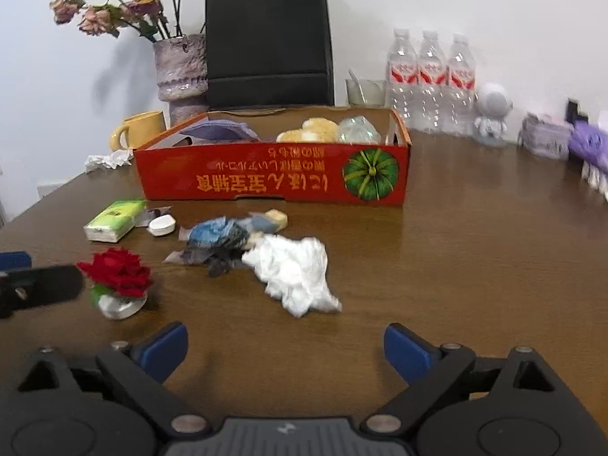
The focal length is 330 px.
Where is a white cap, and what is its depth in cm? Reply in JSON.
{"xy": [162, 225], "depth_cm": 32.1}
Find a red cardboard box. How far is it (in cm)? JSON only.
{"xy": [274, 183], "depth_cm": 35.8}
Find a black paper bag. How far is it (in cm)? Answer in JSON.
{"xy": [269, 44], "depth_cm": 55.5}
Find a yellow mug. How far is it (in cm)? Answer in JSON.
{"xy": [140, 129], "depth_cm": 61.3}
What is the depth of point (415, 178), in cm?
41.8
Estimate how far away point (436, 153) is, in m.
0.51
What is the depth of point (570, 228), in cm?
28.9
